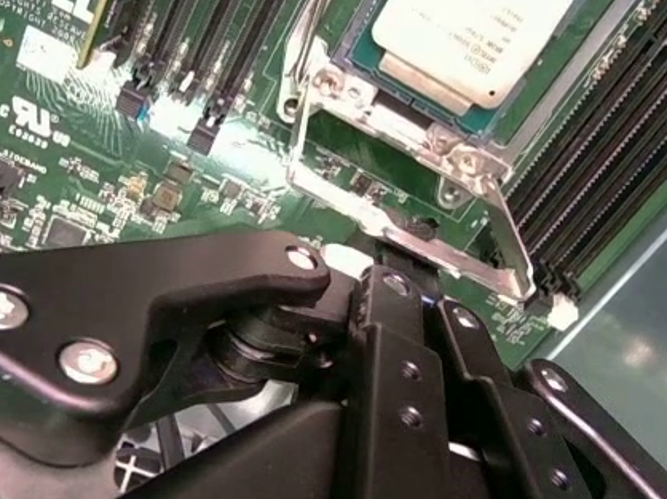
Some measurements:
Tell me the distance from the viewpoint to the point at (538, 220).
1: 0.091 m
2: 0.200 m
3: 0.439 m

2: 0.200 m

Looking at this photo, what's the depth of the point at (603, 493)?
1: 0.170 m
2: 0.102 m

2: 0.102 m

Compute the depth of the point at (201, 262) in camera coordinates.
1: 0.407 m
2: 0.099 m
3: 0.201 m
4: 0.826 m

2: 0.099 m

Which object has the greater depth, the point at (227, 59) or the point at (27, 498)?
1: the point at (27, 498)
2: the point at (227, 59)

2: the point at (227, 59)

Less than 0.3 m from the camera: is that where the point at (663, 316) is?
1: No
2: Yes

2: Yes

